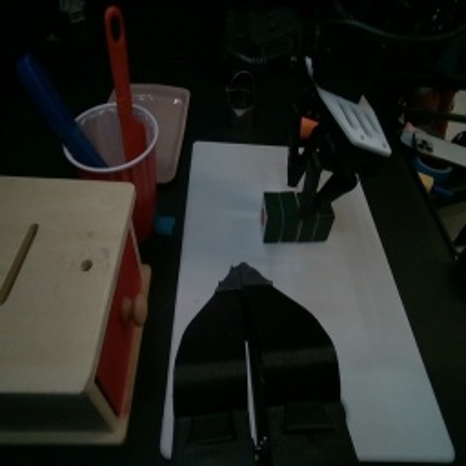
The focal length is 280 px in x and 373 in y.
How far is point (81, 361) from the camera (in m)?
0.135
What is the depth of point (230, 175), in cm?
34.2
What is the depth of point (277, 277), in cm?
26.7
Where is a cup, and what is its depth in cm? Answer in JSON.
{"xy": [101, 124], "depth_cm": 24.9}
